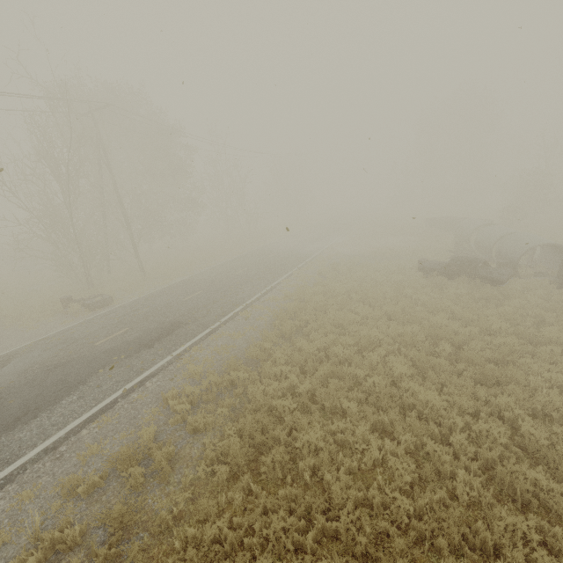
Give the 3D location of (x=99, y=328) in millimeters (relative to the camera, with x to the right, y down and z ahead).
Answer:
(-8364, 2167, 12961)

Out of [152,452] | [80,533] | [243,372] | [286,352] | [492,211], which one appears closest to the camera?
[80,533]

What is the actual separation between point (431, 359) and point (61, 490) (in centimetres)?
972

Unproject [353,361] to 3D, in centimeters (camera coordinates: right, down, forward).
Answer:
(233, 259, 916)

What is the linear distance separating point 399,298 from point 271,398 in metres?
8.60

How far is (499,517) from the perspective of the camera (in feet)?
15.4

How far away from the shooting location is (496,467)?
5223mm

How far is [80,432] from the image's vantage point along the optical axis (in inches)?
290

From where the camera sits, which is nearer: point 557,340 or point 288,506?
point 288,506

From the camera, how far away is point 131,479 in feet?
18.9

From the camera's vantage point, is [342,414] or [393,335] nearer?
[342,414]

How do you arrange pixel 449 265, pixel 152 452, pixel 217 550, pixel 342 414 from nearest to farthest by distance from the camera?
pixel 217 550 < pixel 152 452 < pixel 342 414 < pixel 449 265

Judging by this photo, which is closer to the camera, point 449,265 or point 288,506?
point 288,506

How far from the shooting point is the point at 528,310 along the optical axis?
1153 centimetres

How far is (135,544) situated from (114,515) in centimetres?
63

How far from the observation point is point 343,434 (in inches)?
267

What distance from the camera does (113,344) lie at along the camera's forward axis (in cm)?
1134

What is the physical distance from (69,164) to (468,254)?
26.5 m

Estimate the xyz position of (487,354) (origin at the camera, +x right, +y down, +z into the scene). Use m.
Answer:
(6.54, 2.33, 8.92)

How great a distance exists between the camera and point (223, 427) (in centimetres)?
703

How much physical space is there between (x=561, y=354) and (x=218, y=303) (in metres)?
13.5

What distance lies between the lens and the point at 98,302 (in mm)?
16172
